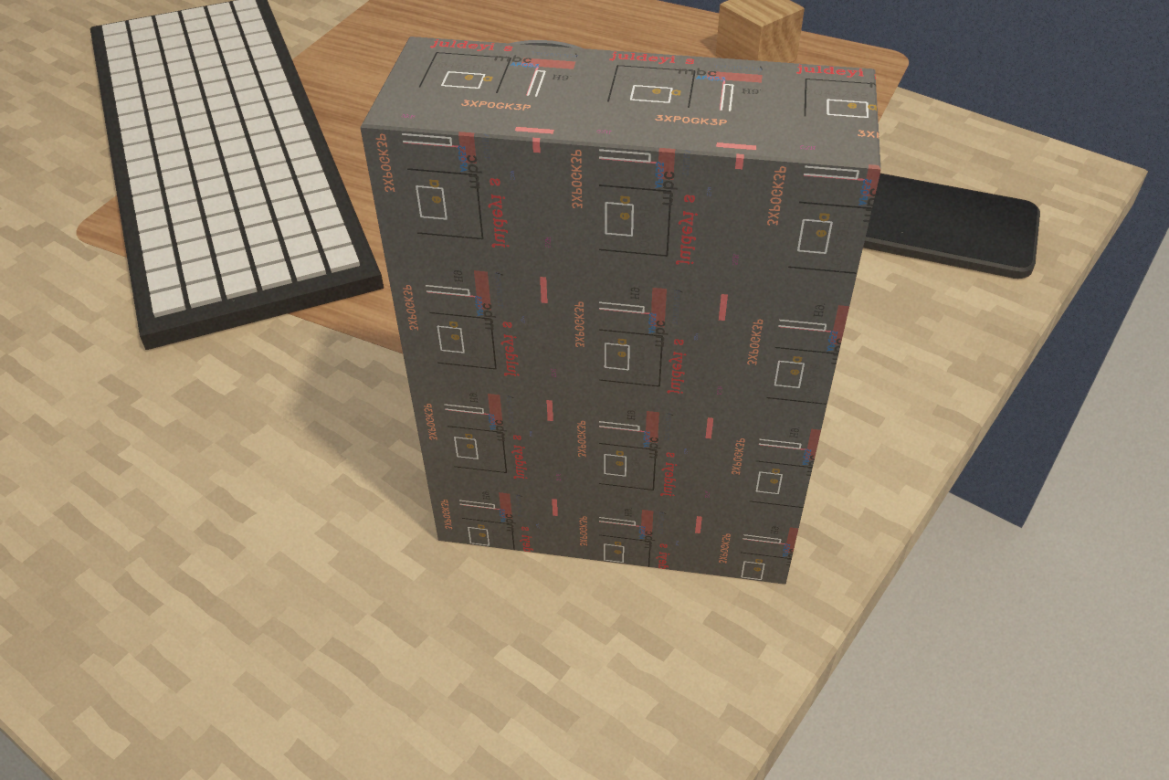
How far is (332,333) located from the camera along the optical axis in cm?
57.3

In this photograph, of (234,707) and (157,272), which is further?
(157,272)

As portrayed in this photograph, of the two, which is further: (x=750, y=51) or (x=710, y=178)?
(x=750, y=51)

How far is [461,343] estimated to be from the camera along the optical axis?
38.3 centimetres

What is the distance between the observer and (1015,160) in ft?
2.224

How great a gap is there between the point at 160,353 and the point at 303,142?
0.180m

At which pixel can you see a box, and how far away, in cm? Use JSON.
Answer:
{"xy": [621, 290], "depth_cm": 35.3}

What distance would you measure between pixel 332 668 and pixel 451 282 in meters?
0.178

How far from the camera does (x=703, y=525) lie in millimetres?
439

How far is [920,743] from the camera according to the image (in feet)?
3.920

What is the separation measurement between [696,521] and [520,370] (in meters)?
0.105

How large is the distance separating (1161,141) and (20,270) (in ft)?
3.149

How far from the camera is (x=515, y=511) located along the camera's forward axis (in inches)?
17.80

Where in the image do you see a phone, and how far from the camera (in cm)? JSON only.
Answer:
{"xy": [953, 226], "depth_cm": 61.8}

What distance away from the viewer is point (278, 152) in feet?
2.174

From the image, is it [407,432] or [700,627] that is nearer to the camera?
[700,627]

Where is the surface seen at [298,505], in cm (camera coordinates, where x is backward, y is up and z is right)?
(-49.3, -5.4, -13.3)

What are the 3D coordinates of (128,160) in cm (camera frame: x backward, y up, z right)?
(-65.8, 14.3, -28.4)

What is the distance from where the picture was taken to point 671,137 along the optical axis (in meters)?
0.315
